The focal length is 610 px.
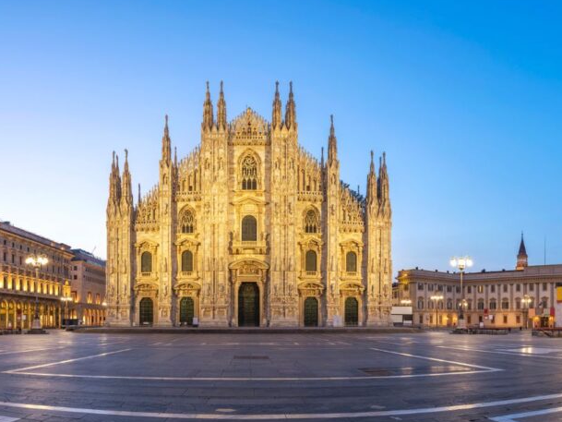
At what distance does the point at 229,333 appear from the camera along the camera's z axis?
186 feet

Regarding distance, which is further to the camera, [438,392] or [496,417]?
[438,392]

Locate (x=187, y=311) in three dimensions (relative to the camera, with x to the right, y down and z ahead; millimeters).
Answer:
(-10153, 10943, 66478)

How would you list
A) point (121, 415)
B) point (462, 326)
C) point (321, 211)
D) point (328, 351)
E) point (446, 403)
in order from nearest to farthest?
1. point (121, 415)
2. point (446, 403)
3. point (328, 351)
4. point (462, 326)
5. point (321, 211)

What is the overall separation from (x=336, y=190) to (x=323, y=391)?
5591cm

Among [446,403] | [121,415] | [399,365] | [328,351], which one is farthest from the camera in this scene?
[328,351]

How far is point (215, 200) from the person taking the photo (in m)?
65.6

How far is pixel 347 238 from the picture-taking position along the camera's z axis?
68.2 meters

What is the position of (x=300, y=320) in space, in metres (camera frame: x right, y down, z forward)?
(2.06, 11.83, 66.49)

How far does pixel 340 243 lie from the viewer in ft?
223

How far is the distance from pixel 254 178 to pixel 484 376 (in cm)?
5309

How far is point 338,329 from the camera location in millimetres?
60038

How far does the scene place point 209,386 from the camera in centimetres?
1325

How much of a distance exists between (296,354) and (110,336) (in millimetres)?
27000

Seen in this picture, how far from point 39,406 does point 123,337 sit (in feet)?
118

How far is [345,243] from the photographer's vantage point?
224 feet

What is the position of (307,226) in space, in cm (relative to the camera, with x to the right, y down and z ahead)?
(294, 174, 6838)

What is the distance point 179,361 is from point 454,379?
8959mm

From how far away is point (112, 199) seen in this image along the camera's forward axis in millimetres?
67422

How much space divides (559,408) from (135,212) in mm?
60890

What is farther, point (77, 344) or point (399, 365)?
point (77, 344)

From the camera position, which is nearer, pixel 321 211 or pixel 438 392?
pixel 438 392

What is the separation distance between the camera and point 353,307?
68.2 meters
